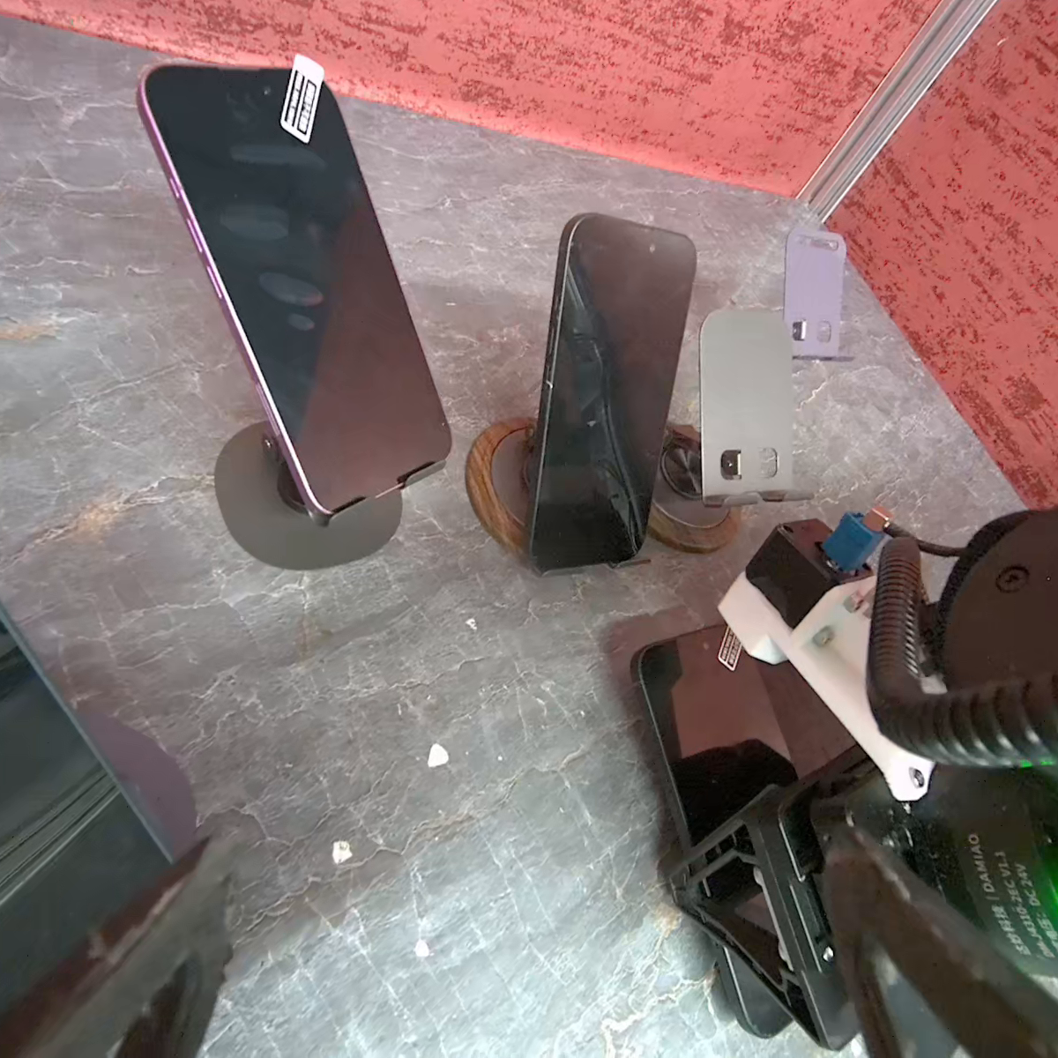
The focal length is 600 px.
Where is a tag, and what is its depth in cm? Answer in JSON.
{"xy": [304, 71], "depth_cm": 22.0}
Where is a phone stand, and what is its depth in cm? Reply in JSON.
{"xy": [275, 531], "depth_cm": 27.1}
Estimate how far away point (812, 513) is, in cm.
42.9
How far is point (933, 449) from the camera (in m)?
0.54
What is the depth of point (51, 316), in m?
0.28
